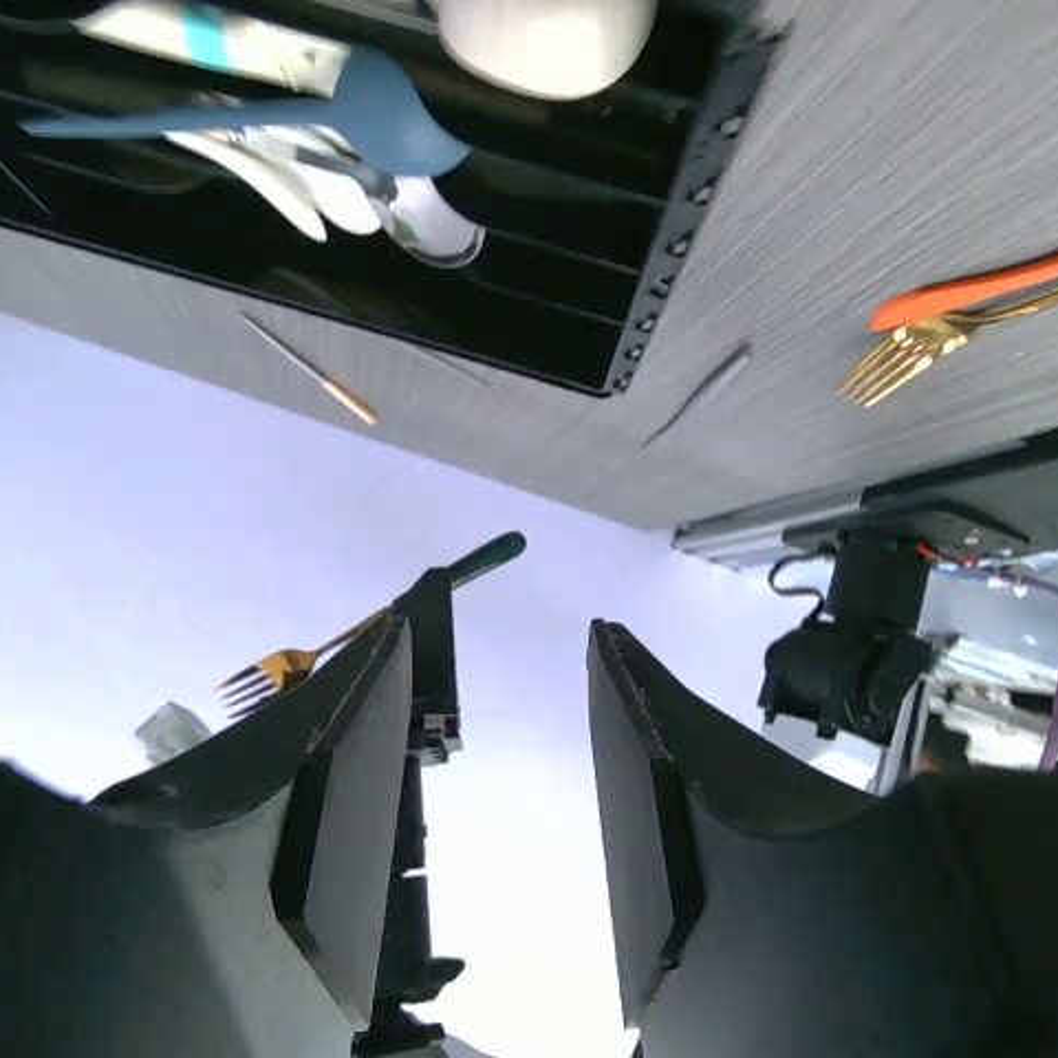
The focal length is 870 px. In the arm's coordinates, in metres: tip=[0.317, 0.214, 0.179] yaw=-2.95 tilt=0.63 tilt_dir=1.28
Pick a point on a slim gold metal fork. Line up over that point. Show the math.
Slim gold metal fork: at (913, 347)
Where the gripper would land: (689, 71)
Gap right in the image ≈ 0.114 m
Gap up in the image ≈ -0.173 m
Image right, in the arm's axes = (cos(yaw), sin(yaw)) = (cos(-2.95), sin(-2.95)) = (-0.982, -0.190)
Image up, in the arm's axes = (-sin(yaw), cos(yaw)) = (0.190, -0.982)
Move = gap right × image right + gap up × image up = 0.114 × (-0.982, -0.190) + (-0.173) × (0.190, -0.982) = (-0.145, 0.148) m
Goal = tip + move = (0.317, 0.214) + (-0.145, 0.148) = (0.172, 0.362) m
Distance to move = √((-0.145)² + 0.148²) = 0.207 m
Lined up already (within 0.02 m)? 0.207 ≥ 0.02, so no
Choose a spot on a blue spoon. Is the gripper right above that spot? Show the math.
Blue spoon: at (373, 109)
Where the gripper would land: (689, 71)
Gap right in the image ≈ -0.085 m
Gap up in the image ≈ -0.078 m
Image right, in the arm's axes = (cos(yaw), sin(yaw)) = (cos(-2.95), sin(-2.95)) = (-0.982, -0.190)
Image up, in the arm's axes = (-sin(yaw), cos(yaw)) = (0.190, -0.982)
Move = gap right × image right + gap up × image up = -0.085 × (-0.982, -0.190) + (-0.078) × (0.190, -0.982) = (0.069, 0.093) m
Goal = tip + move = (0.317, 0.214) + (0.069, 0.093) = (0.386, 0.307) m
Distance to move = √(0.069² + 0.093²) = 0.116 m
Lined up (within 0.02 m)? 0.116 ≥ 0.02, so no
